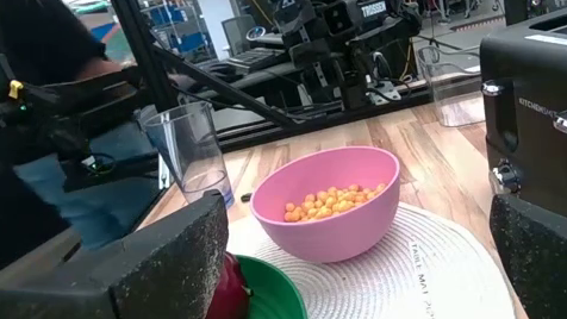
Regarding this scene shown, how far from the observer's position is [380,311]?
1.005ft

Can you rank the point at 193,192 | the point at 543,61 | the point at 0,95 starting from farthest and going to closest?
1. the point at 0,95
2. the point at 193,192
3. the point at 543,61

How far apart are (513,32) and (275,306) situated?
0.332 metres

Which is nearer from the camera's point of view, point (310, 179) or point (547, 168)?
point (547, 168)

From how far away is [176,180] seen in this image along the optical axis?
1.863 feet

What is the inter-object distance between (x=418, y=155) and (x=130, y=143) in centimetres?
70.2

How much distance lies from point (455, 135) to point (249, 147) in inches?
16.66

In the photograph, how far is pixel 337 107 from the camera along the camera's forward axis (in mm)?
802

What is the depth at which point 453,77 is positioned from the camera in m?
0.565

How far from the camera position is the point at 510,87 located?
0.324 meters

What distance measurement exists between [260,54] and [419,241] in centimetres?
128.4

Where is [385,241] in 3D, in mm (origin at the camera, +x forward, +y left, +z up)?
(382, -103, -82)

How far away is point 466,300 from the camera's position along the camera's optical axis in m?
0.288

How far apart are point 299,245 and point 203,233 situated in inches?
10.61

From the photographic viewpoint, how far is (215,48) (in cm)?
472.3

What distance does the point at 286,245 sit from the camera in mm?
368

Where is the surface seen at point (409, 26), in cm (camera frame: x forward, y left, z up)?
(63.1, -21.4, 22.6)

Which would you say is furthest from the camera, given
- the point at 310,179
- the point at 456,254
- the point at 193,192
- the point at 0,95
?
the point at 0,95

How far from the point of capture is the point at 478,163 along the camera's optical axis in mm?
480

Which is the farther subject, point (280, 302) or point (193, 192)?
point (193, 192)

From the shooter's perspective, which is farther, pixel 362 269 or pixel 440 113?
pixel 440 113

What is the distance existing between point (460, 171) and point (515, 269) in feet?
1.371

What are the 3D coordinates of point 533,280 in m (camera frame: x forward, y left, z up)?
(0.087, -0.059, -0.029)
